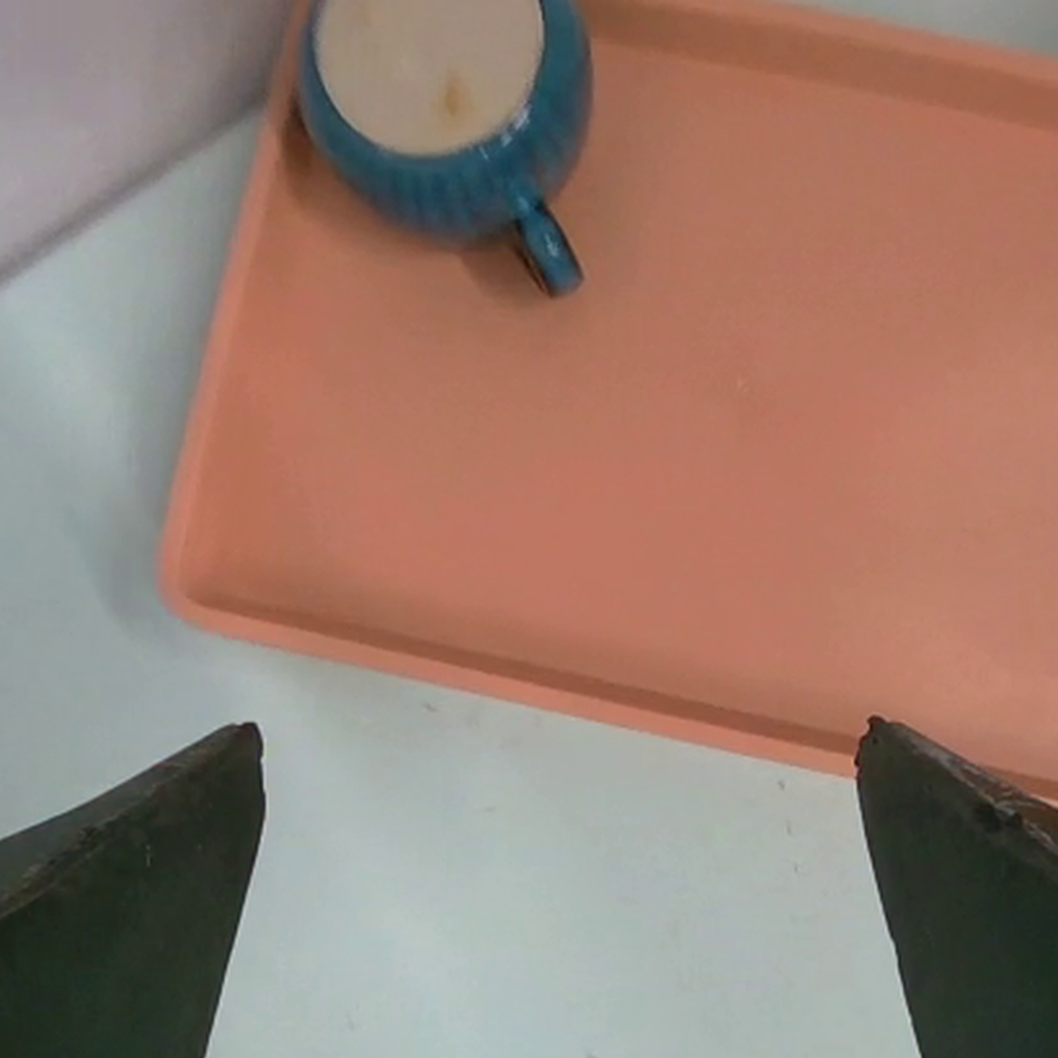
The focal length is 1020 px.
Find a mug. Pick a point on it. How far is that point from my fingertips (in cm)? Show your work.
Where the fingertips would meet: at (554, 737), depth ≈ 14.9 cm
Mug: at (447, 109), depth ≈ 26.9 cm
Ahead = object depth − fingertip depth = 26.9 − 14.9 = 12.0 cm
Right of the fingertips ≈ -3.0 cm
Down from the fingertips ≈ -15.3 cm
Distance = √(ahead² + right² + down²) = √(12.0² + (-3.0)² + (-15.3)²) = 19.7 cm
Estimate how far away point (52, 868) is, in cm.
9.2
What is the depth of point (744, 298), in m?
0.331
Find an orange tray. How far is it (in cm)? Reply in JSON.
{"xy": [912, 411], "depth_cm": 32.9}
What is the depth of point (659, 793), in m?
0.349
